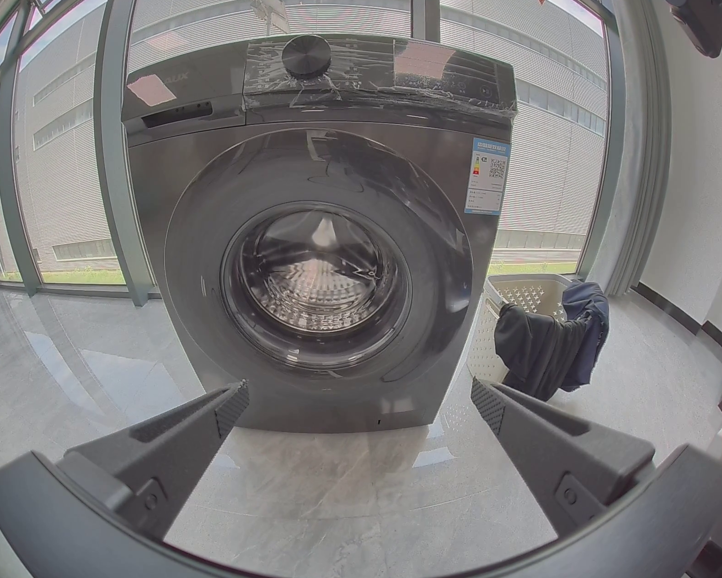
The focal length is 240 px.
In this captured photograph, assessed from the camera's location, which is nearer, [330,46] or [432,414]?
[330,46]

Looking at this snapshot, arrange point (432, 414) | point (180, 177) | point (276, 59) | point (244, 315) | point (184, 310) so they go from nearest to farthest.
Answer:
point (276, 59), point (180, 177), point (184, 310), point (244, 315), point (432, 414)

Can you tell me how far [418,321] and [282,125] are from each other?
0.345 metres

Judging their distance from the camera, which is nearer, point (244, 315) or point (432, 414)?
point (244, 315)

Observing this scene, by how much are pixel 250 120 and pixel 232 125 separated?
0.026m

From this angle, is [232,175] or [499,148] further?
[499,148]

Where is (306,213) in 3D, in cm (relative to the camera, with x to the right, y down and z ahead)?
(-7.3, -10.0, 30.5)

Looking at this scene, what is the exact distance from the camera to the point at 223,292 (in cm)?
35.1

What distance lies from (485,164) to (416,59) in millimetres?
174

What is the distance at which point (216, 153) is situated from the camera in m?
0.252

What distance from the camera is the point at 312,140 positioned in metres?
0.231

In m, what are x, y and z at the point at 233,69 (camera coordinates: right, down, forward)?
(-0.159, -0.269, 0.197)

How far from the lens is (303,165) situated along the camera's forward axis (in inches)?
9.88

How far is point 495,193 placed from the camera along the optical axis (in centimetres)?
31.7

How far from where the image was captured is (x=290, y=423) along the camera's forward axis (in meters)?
0.567

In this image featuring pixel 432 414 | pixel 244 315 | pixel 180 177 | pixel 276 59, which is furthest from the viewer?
pixel 432 414

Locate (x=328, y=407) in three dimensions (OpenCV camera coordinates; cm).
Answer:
(-7.5, 27.9, 53.3)

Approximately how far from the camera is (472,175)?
0.299 meters

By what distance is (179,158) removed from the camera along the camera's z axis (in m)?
0.248

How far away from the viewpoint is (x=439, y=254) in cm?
31.6

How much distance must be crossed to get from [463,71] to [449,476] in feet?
2.699

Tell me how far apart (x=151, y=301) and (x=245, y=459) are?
1121 millimetres

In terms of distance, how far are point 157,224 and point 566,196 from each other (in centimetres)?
193.6
